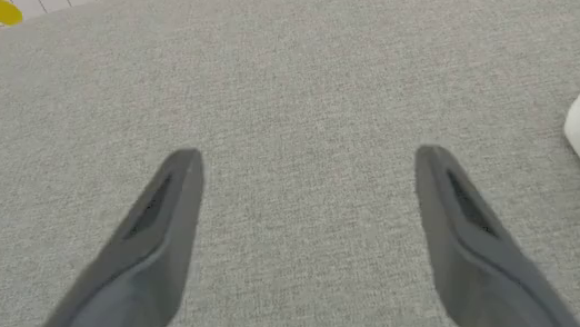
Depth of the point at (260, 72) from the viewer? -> around 301 millimetres
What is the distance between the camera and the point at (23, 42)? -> around 420 millimetres
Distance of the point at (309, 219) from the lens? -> around 226 millimetres
